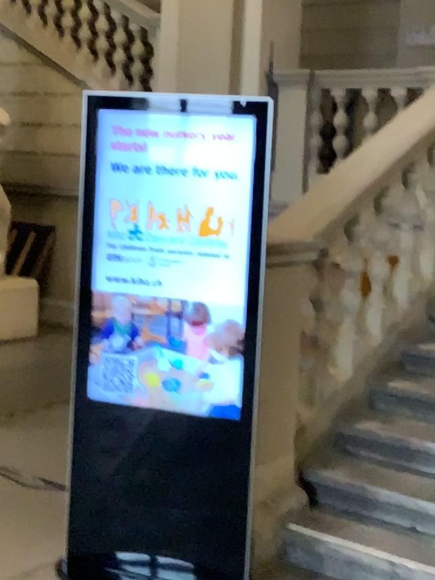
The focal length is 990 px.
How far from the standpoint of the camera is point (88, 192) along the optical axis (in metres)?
3.71

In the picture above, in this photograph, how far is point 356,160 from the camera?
15.2 feet

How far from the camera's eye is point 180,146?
11.8ft

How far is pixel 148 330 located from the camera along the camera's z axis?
12.2ft

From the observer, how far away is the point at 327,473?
170 inches

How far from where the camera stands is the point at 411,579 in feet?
11.9

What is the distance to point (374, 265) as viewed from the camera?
4741 millimetres

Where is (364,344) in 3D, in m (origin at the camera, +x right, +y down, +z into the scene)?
(0.71, 0.26, 4.73)

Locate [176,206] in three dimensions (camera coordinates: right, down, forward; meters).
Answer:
(-0.15, -0.31, 3.61)

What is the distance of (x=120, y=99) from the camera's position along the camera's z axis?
368 cm

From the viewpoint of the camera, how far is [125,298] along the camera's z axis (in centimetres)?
372

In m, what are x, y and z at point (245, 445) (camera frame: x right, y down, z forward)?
(0.10, 0.57, 3.69)
